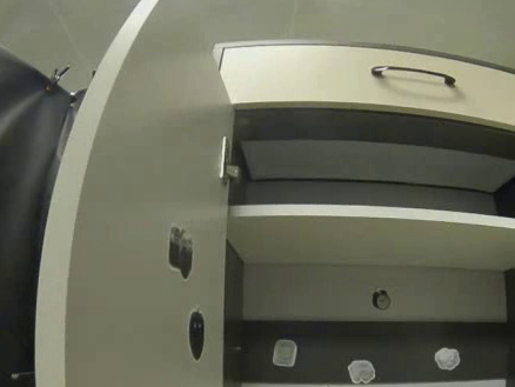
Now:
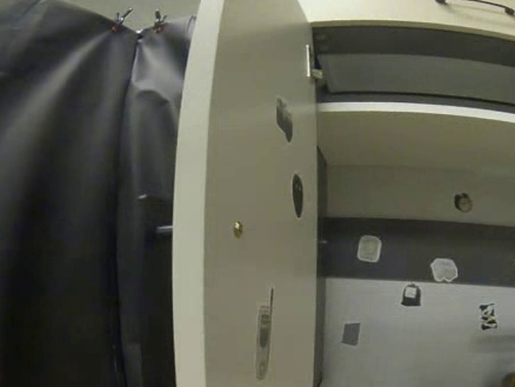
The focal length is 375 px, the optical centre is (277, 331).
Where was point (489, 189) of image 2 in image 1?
[408, 284]
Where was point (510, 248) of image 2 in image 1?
[429, 344]
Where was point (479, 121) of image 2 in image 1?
[402, 227]
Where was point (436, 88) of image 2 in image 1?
[361, 179]
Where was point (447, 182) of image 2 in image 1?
[365, 280]
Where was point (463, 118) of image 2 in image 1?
[385, 224]
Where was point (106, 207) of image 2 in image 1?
[20, 295]
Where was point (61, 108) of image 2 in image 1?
out of view
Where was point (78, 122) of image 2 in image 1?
out of view
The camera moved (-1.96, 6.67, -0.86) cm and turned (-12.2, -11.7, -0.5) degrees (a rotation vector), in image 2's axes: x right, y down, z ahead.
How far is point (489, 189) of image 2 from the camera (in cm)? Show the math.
Same point in image 1: (408, 284)
Lens distortion: too large to triangulate
Depth by eye ≈ 55.1 cm
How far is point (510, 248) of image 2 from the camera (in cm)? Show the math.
Same point in image 1: (429, 344)
Lens distortion: too large to triangulate
Depth by eye ≈ 56.3 cm
